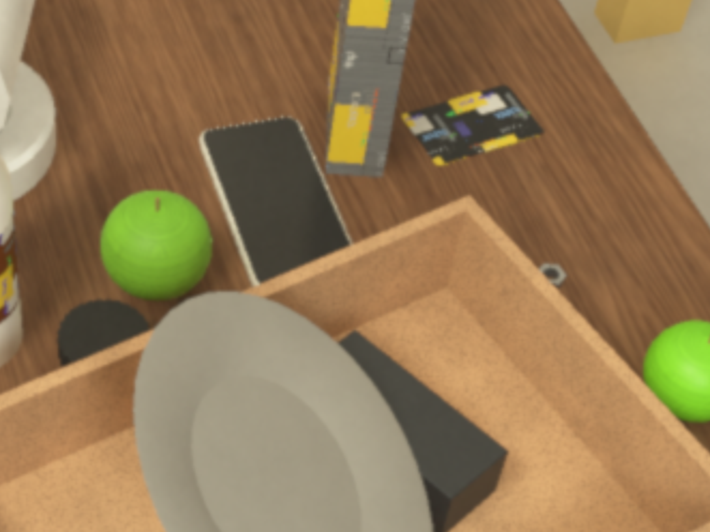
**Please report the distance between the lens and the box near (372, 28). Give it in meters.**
approximately 1.018 metres

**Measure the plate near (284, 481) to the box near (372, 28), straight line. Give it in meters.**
approximately 0.320 metres

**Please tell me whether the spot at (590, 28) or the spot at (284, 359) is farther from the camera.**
the spot at (590, 28)

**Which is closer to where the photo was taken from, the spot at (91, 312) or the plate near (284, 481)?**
the plate near (284, 481)

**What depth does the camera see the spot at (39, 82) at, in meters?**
approximately 1.093 metres

